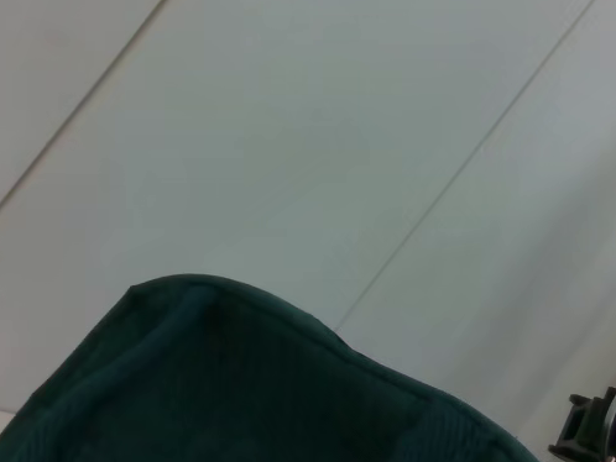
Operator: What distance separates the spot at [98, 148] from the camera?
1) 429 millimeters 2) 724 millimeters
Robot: 1)
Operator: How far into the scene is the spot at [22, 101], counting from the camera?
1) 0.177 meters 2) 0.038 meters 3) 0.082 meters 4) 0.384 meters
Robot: 4)
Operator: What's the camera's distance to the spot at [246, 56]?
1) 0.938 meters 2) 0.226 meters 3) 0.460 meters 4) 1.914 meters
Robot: 3)
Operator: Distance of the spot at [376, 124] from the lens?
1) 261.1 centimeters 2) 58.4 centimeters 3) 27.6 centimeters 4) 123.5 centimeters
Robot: 2)
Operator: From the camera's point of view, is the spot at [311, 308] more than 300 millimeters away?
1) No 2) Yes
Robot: 2)
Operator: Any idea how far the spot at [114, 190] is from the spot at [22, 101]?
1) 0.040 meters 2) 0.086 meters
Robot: 2)
